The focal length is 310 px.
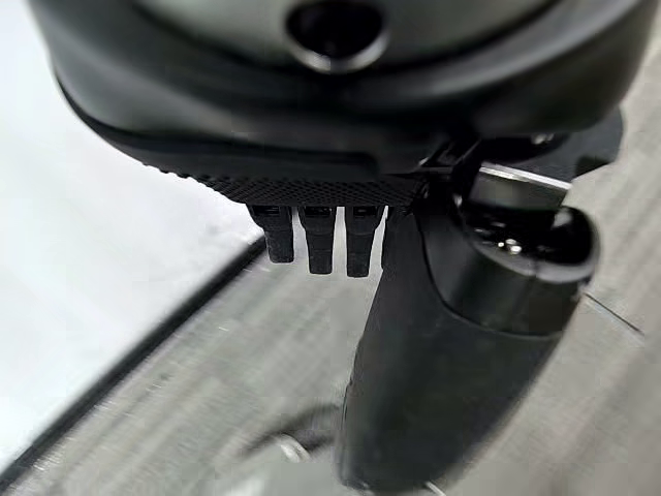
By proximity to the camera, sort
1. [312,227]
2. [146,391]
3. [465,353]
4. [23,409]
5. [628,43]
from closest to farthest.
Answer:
1. [628,43]
2. [465,353]
3. [312,227]
4. [23,409]
5. [146,391]

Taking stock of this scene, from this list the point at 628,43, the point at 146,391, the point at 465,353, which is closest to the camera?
the point at 628,43

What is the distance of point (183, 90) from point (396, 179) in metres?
0.042

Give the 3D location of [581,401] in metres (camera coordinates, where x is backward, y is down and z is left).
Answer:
(-0.502, 0.229, -0.385)

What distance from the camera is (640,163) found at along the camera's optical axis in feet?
2.046

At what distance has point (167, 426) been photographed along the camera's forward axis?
0.556 m

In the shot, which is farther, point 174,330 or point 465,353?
point 174,330

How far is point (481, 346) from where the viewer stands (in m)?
0.062

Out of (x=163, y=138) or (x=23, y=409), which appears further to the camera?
(x=23, y=409)

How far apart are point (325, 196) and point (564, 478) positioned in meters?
0.624

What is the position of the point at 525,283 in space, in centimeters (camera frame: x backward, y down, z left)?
(-5.4, 0.4, -3.1)

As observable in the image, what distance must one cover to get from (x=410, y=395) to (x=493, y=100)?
0.209 ft

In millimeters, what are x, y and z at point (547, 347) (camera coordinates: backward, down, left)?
(-63, 18, -41)

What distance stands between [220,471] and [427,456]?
59.1 cm

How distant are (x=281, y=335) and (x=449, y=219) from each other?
22.22 inches

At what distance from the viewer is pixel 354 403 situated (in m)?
0.088

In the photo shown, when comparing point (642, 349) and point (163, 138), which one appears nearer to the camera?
point (163, 138)

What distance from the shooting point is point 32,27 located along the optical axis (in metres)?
0.231

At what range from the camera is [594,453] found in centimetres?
47.6

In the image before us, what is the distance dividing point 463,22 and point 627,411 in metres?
0.681

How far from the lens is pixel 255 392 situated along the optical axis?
1.834 feet

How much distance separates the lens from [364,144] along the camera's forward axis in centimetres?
5.4

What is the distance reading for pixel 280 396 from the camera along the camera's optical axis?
552 mm
